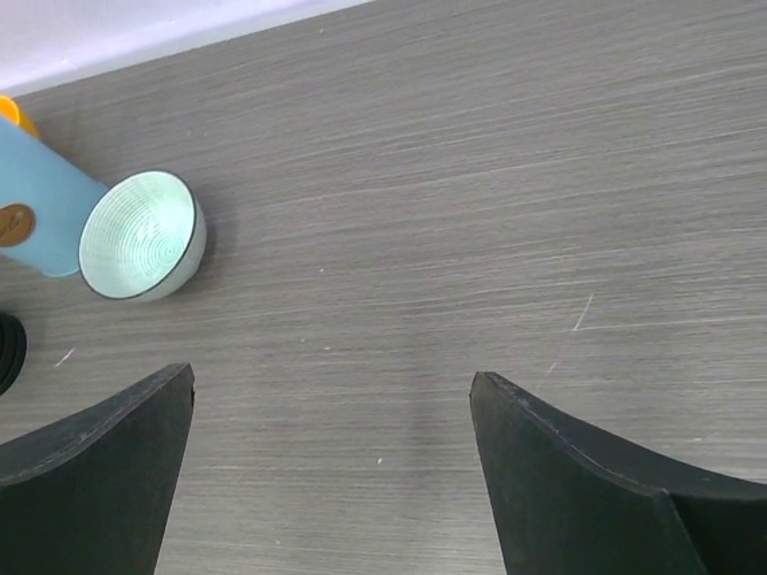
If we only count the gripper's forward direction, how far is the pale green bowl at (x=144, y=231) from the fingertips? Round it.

Roughly 11 in ahead of the tips.

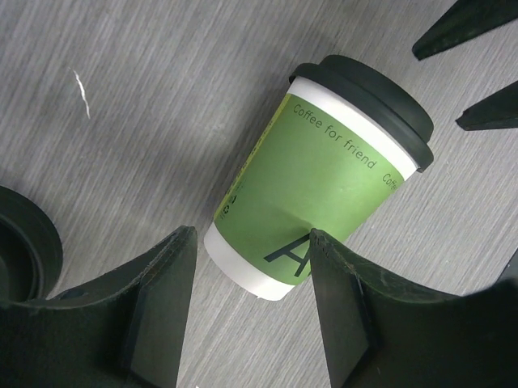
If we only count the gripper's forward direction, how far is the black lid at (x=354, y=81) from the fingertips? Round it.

Roughly 2 in ahead of the tips.

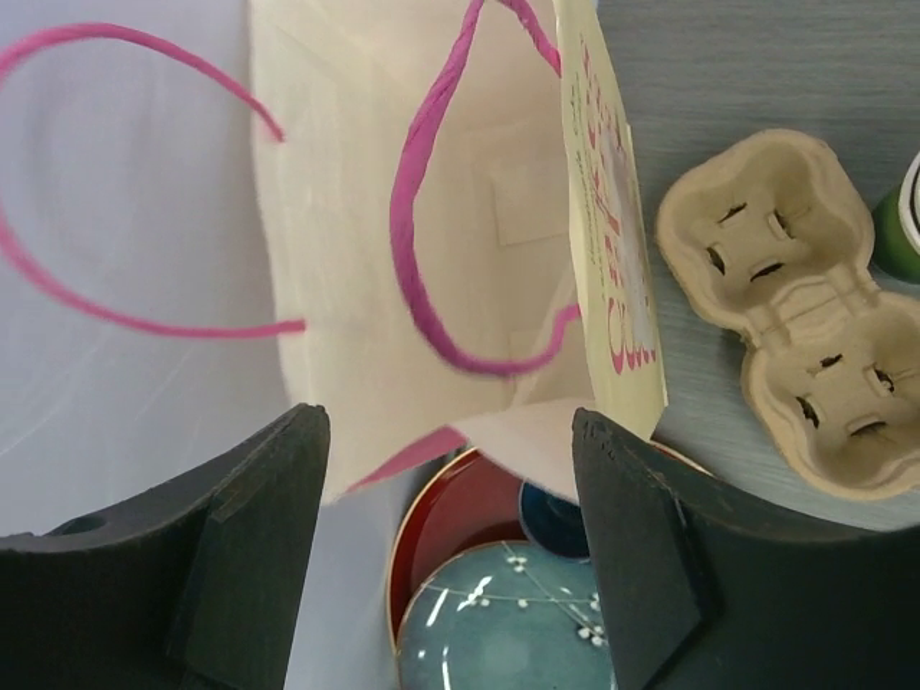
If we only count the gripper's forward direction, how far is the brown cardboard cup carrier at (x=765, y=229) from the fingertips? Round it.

Roughly 8 in ahead of the tips.

